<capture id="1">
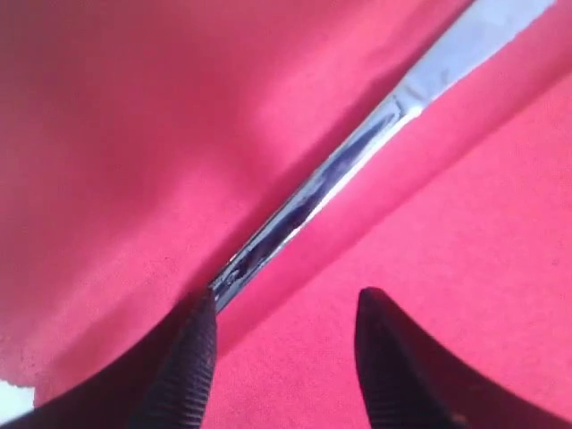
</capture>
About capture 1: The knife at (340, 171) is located 50 mm from the end effector's fingertips.
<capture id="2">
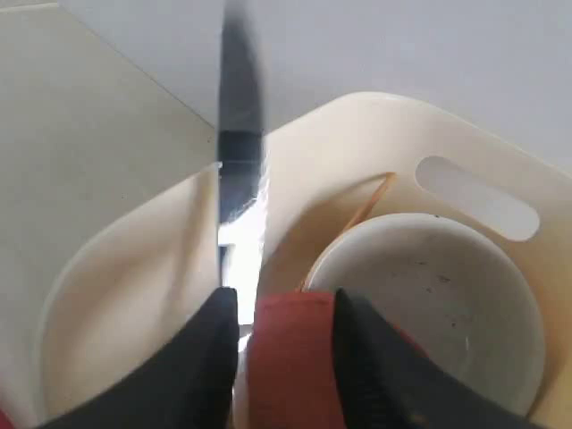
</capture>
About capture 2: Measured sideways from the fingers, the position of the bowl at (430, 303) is 91 mm to the right.
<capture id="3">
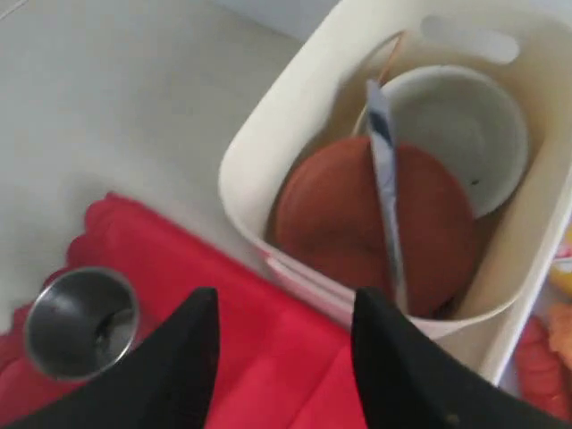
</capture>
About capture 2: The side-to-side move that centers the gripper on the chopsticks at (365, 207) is 55 mm to the right.
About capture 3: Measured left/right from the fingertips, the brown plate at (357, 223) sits 59 mm to the right.
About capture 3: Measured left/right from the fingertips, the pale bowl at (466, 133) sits 154 mm to the right.
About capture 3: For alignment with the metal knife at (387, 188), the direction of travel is right.
